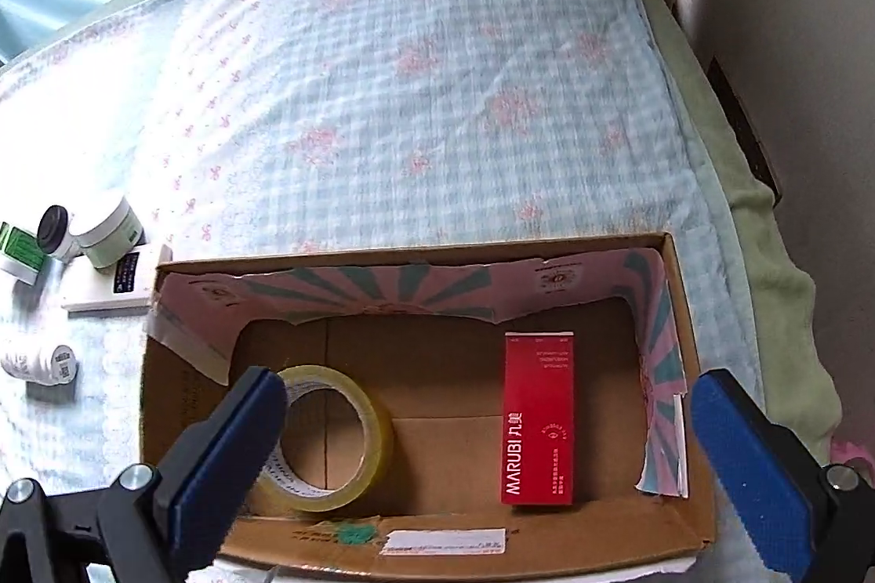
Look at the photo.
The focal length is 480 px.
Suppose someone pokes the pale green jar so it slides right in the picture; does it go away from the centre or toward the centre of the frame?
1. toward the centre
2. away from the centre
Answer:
1. toward the centre
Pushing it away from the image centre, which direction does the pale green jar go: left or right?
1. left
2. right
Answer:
1. left
